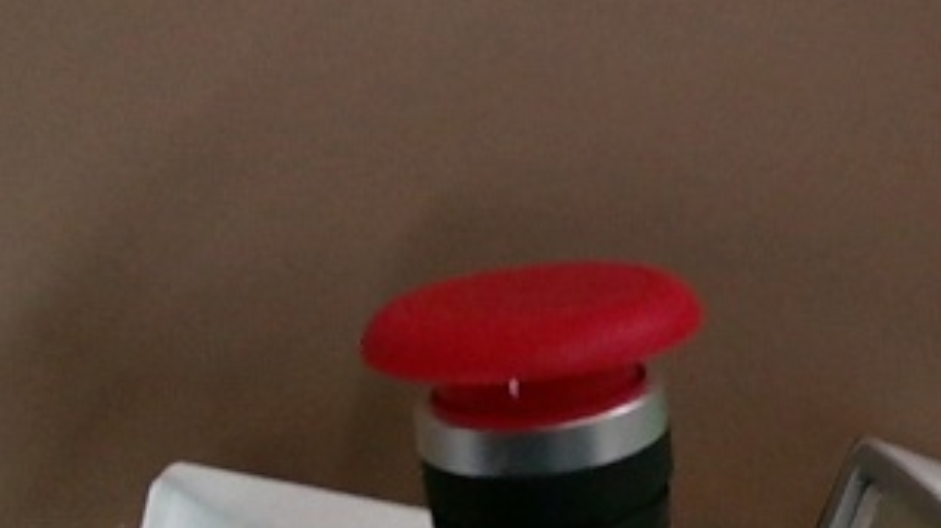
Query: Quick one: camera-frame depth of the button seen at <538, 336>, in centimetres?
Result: 13.8 centimetres
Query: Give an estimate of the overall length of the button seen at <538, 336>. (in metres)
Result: 0.038 metres
